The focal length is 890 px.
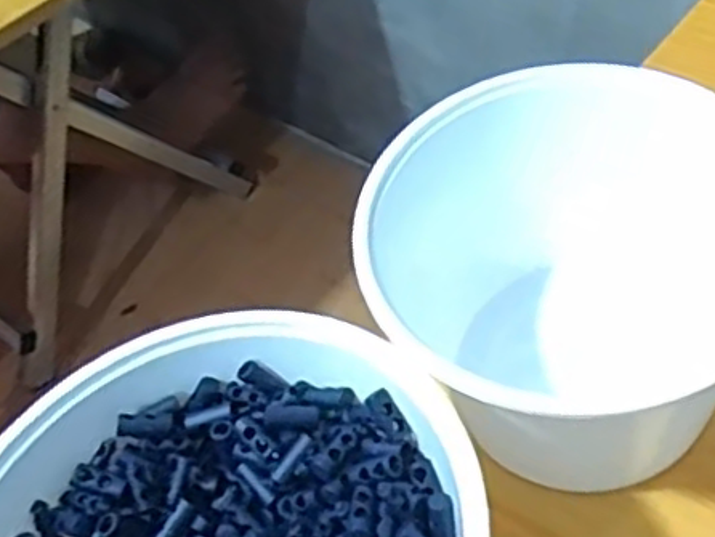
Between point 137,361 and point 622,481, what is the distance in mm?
202

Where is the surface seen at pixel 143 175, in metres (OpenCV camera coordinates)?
(-0.277, -0.126, 1.231)

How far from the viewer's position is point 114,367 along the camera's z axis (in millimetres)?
332

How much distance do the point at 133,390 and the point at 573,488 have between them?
181 mm

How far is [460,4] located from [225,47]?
395mm

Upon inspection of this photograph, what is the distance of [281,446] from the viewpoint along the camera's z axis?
32.7 cm

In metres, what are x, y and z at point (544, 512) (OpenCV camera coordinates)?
(0.078, 0.101, 0.373)

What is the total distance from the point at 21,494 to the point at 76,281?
0.975 m

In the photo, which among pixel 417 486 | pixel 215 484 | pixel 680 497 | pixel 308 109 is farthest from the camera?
pixel 308 109

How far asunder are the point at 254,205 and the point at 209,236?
7.3cm

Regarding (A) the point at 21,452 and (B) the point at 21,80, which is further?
(B) the point at 21,80

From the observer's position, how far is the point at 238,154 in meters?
1.248

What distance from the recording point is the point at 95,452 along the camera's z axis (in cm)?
33.8

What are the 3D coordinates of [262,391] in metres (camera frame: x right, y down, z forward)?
(-0.033, 0.043, 0.335)

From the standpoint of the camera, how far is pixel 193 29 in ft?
3.898

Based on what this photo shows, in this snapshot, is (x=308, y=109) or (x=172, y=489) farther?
(x=308, y=109)

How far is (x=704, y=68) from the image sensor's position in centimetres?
52.1

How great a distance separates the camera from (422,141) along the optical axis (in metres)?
0.359

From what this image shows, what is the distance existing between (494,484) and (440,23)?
2.146 ft

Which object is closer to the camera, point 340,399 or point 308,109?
point 340,399

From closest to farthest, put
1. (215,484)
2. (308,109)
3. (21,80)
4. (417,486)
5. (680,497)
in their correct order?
1. (417,486)
2. (215,484)
3. (680,497)
4. (21,80)
5. (308,109)

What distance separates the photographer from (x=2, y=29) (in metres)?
0.715

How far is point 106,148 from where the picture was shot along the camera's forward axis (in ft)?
3.879
